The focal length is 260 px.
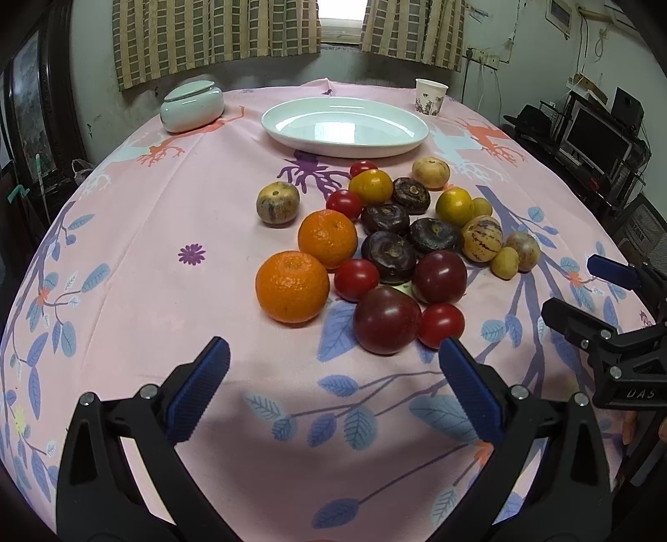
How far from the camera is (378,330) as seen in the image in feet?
0.439

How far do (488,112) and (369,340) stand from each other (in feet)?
4.944

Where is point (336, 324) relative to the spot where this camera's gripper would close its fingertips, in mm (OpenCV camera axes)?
(2, 4, 33)

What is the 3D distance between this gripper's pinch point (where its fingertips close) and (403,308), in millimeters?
40

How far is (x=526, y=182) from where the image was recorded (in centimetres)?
31.4

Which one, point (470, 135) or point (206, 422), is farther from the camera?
point (470, 135)

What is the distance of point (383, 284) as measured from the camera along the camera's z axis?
0.607 feet

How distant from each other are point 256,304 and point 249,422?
0.266 ft

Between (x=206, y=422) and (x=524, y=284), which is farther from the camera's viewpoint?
(x=524, y=284)

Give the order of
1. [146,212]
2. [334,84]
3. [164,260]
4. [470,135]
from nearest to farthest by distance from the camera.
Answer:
[164,260]
[146,212]
[470,135]
[334,84]

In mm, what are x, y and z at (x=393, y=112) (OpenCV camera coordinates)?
(109, -276, 398)

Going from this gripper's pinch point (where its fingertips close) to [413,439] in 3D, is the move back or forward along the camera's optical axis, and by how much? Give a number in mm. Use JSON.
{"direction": "back", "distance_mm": 18}

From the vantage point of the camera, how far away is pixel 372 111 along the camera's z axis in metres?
0.413

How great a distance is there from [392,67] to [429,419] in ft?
4.140

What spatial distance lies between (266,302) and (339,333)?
0.050 meters

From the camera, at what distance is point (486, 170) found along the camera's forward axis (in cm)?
32.5

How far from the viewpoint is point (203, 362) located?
8.4 centimetres

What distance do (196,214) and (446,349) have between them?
243 millimetres

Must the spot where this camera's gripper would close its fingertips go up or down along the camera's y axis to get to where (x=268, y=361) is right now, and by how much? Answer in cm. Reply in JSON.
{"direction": "down", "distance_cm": 2.4}

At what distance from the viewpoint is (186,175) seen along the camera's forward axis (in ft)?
0.897

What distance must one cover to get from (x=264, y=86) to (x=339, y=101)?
73.6cm

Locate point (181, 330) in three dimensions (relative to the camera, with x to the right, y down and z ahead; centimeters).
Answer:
(-10.5, 4.5, 15.0)

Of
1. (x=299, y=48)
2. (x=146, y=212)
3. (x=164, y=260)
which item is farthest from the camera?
(x=299, y=48)

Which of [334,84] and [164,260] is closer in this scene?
[164,260]

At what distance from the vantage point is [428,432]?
11.4cm

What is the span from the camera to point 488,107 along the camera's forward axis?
3.324 feet

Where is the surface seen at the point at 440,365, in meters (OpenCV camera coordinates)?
(0.050, 0.047, 0.106)
